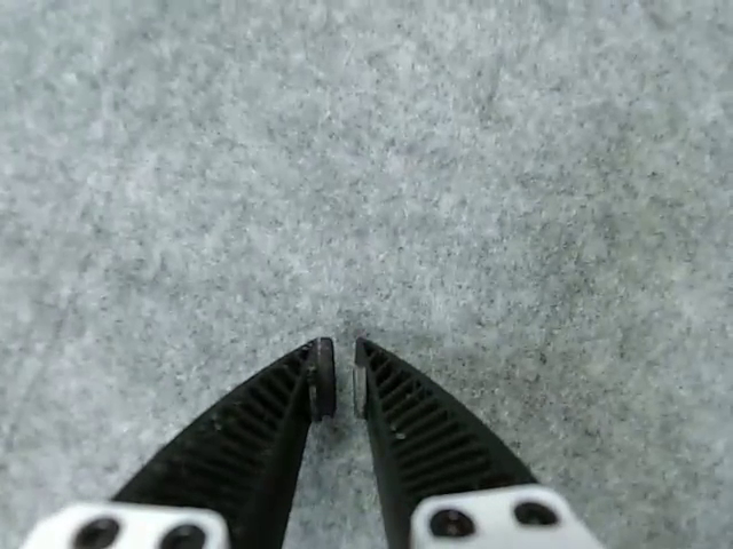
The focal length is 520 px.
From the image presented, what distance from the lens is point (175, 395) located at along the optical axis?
12.8 cm

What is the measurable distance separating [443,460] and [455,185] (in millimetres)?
73

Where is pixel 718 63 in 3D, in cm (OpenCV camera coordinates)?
(10.1, -5.7, 14.3)

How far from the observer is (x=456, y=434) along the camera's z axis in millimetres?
92

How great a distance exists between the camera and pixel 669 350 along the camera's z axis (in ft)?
0.446

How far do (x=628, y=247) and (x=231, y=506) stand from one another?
0.379 ft

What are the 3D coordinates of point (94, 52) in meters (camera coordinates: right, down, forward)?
(-0.066, -0.055, 0.133)

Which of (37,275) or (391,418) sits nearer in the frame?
(391,418)

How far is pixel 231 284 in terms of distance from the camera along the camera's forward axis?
131mm

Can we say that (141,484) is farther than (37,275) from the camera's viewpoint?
No

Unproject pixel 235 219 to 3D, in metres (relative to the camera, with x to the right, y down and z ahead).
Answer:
(-0.029, -0.013, 0.132)

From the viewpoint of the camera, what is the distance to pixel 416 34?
0.450 ft

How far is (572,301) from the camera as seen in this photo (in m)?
0.135

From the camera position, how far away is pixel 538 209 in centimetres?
13.6

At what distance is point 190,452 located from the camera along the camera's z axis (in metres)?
0.087

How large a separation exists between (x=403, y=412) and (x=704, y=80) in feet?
0.411

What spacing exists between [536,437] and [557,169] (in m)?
0.069

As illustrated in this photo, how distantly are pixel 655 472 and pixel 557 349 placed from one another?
4.1 cm

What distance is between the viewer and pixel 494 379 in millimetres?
132

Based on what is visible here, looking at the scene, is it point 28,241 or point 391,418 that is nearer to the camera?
point 391,418

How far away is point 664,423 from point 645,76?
9.2cm
